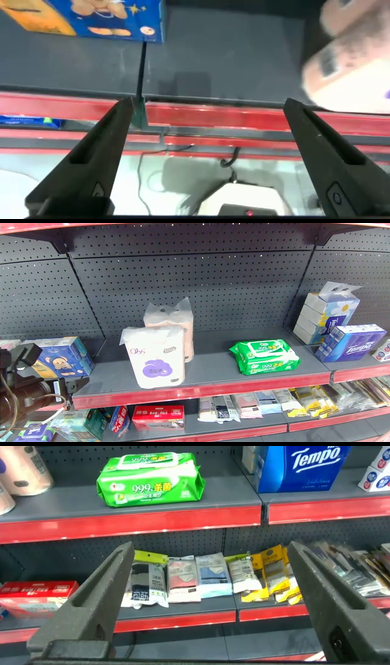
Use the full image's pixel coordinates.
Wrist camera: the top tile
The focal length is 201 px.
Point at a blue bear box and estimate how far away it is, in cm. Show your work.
Pixel: (91, 15)
Edges: (15, 21), (162, 21)
Apparent span = 162 - 15 = 147 px
Actual span: about 16.4 cm
Distance from the camera = focal length * actual span / apparent span = 201 * 16.4 / 147 = 22.4 cm
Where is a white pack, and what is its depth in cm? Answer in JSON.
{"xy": [353, 67], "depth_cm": 19.4}
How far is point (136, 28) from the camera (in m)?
0.227
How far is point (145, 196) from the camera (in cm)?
109.6
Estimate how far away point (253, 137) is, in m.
0.658
